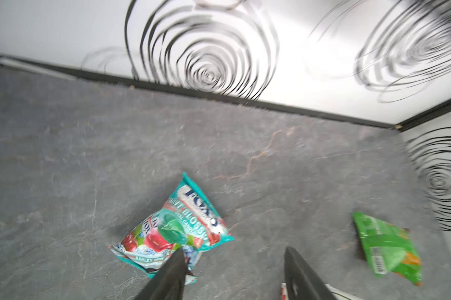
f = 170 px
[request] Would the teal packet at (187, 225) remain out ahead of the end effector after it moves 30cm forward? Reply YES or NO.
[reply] NO
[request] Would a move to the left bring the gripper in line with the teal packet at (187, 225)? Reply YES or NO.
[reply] YES
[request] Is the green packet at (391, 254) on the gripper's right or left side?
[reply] Right
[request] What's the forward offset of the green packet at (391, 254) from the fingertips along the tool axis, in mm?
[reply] 174mm
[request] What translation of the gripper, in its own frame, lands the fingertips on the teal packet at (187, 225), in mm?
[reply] Left: 69mm / down: 104mm / forward: 115mm
